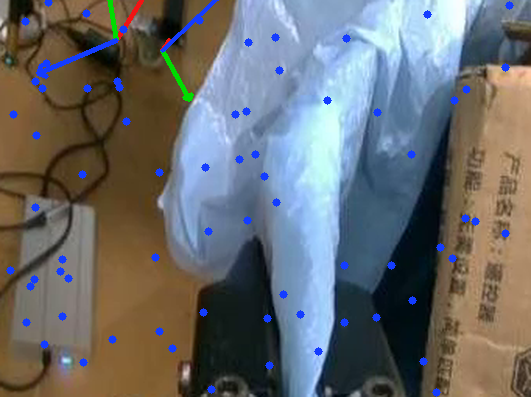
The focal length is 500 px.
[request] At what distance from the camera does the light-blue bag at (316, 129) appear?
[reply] I'd say 11 cm.
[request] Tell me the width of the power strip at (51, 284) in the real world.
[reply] That'd be about 12 cm.
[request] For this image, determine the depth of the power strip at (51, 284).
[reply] Estimated at 91 cm.
